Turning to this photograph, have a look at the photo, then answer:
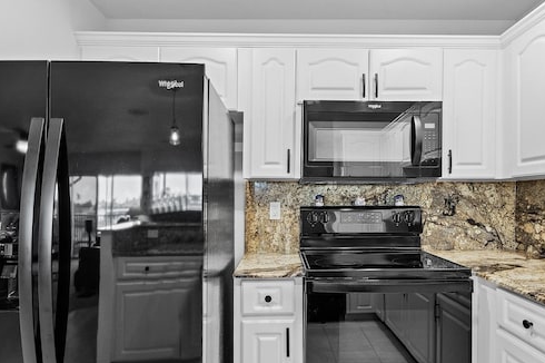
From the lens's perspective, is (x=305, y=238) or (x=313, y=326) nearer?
(x=313, y=326)

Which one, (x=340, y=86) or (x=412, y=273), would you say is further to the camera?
(x=340, y=86)

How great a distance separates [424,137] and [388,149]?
198 mm

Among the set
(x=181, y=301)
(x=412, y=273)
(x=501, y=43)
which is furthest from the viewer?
(x=501, y=43)

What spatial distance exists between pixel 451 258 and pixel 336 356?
0.87 meters

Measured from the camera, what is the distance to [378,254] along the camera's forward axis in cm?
258

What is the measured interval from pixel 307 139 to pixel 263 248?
0.81m

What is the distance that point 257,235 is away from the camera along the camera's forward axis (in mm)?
2708

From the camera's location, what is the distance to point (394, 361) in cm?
204

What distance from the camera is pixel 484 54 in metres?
2.38

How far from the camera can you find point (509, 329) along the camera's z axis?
176 cm

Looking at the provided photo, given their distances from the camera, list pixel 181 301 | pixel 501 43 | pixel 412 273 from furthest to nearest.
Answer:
pixel 501 43, pixel 412 273, pixel 181 301

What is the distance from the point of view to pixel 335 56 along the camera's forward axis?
2393 mm

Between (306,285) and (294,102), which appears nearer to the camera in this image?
(306,285)

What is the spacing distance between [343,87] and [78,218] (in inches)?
62.8

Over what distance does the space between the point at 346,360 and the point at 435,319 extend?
469 mm

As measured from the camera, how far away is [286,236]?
2.70m

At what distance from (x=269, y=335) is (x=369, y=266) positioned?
0.60m

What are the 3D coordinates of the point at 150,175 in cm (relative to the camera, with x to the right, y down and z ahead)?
(-38, -2, 136)

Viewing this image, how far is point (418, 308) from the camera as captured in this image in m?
2.02

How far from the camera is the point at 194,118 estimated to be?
1.38 meters

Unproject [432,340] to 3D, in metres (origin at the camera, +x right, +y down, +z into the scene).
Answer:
(0.77, 0.76, 2.01)

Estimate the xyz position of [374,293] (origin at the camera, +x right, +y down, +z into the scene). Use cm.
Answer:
(49, 53, 202)
